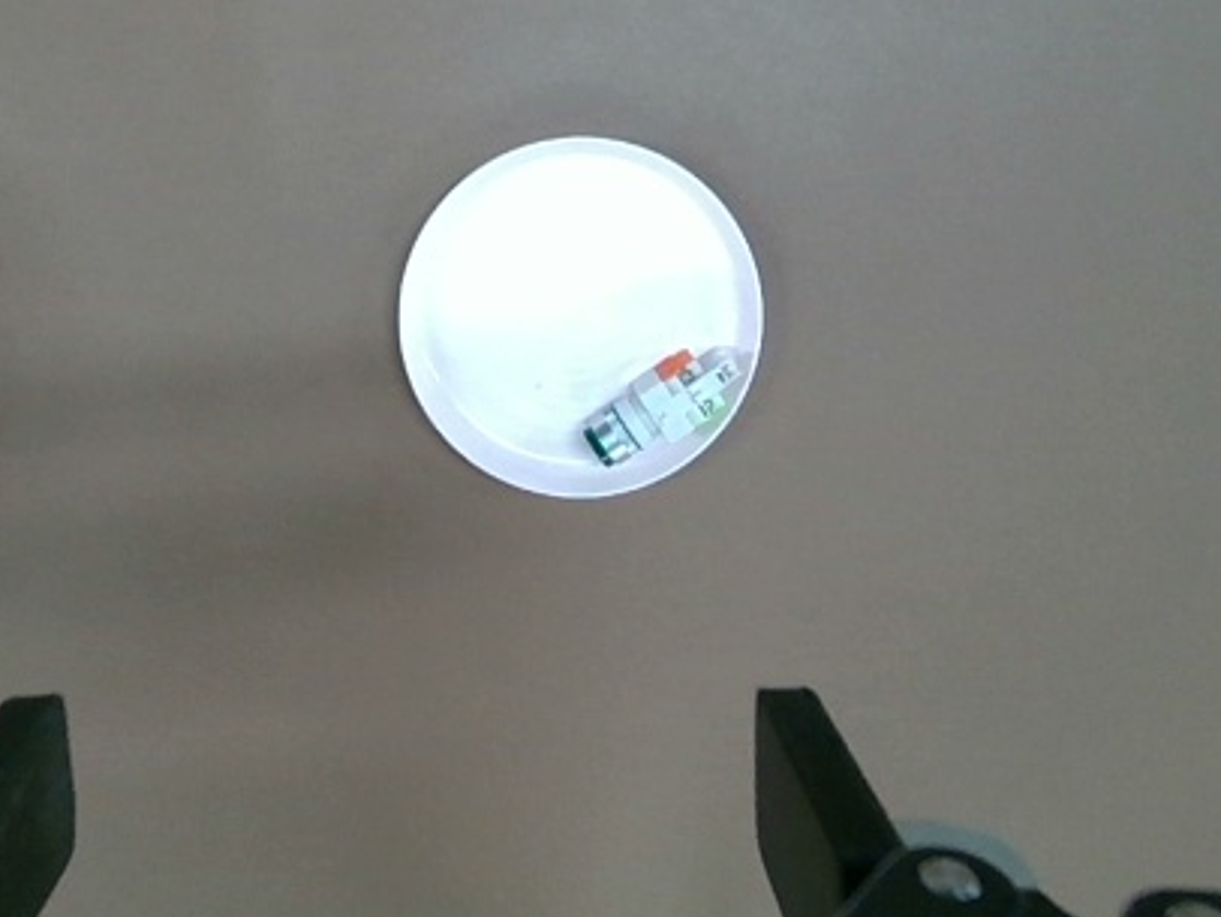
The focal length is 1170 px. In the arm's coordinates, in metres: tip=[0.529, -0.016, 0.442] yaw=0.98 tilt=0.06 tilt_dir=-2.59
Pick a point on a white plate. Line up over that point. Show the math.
White plate: at (575, 263)
Going straight down, the gripper lands at: (505, 324)
Error right in the image ~ 0.037 m
Error up in the image ~ 0.032 m
Image right, in the arm's axes = (cos(yaw), sin(yaw)) = (cos(0.98), sin(0.98)) = (0.557, 0.830)
Image up, in the arm's axes = (-sin(yaw), cos(yaw)) = (-0.830, 0.557)
Move = error right * image right + error up * image up = 0.037 * (0.557, 0.830) + 0.032 * (-0.830, 0.557) = (-0.006, 0.049) m
New position = tip + move = (0.529, -0.016) + (-0.006, 0.049) = (0.523, 0.033) m
Length of the move = sqrt((-0.006)**2 + 0.049**2) = 0.049 m
Lined up already (within 0.02 m)? 0.049 >= 0.02, so no
